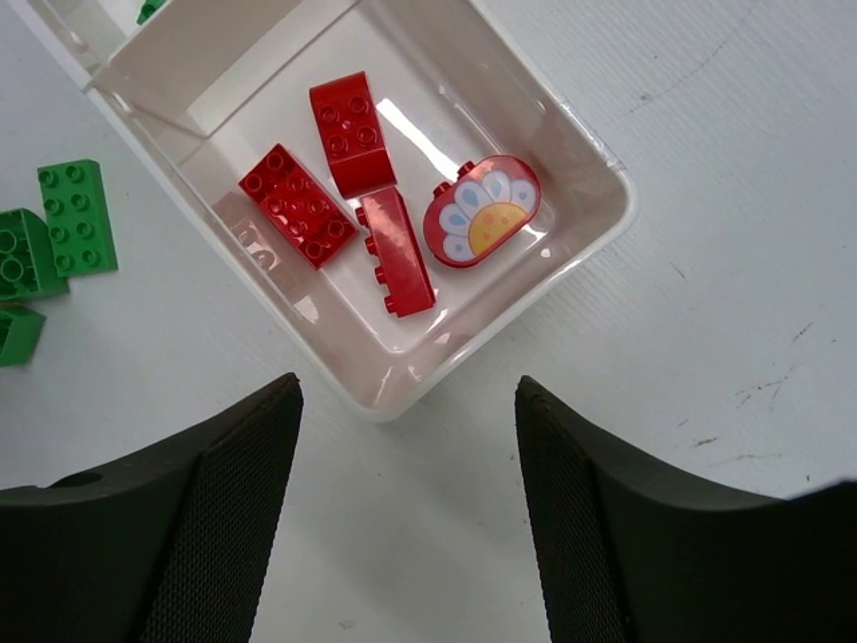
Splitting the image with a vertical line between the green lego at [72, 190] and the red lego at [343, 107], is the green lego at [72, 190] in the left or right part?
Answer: left
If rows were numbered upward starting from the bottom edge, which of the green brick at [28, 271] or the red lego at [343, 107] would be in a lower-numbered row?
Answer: the green brick
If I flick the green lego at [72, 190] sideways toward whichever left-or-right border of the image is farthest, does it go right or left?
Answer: right
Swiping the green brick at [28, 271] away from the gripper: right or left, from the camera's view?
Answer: left
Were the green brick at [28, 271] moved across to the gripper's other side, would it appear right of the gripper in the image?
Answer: yes
